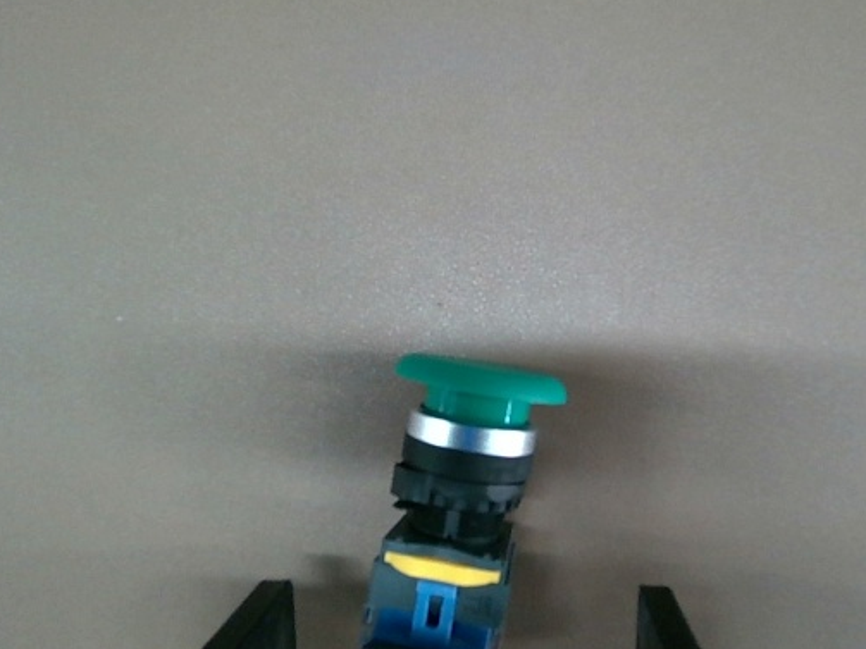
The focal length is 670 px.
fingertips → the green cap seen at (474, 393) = 6.0 cm
